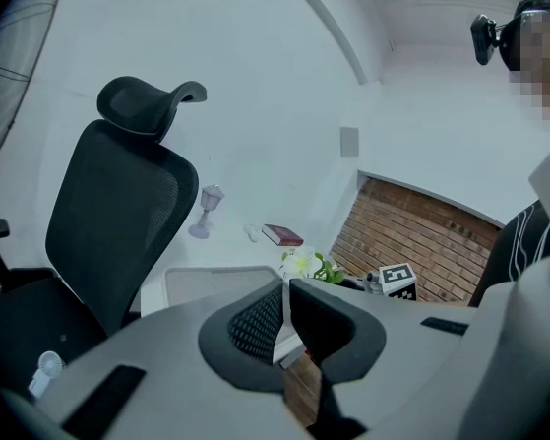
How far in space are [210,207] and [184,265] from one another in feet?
0.65

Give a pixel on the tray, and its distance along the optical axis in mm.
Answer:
(213, 281), 320 mm

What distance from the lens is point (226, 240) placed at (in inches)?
22.35

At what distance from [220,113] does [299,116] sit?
16.09 inches

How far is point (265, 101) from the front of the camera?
54.6cm

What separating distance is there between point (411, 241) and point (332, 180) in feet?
2.27

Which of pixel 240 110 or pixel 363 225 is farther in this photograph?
pixel 363 225

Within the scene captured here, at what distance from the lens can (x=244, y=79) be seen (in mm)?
453

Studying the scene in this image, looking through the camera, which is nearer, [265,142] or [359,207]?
[265,142]

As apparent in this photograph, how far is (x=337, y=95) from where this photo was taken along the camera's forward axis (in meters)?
0.72

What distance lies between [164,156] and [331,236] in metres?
1.11

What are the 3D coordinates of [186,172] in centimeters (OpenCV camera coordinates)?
(-15.2, -7.8, 22.7)

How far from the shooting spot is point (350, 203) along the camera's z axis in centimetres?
106.6

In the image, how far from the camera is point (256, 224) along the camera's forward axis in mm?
813

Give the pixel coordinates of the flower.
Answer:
(306, 264)

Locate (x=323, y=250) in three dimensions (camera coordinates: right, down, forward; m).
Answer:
(0.376, 0.244, 1.126)

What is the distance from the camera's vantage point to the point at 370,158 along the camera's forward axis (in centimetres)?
88.6

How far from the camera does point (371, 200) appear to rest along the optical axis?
0.99 metres

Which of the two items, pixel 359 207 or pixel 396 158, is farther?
pixel 359 207
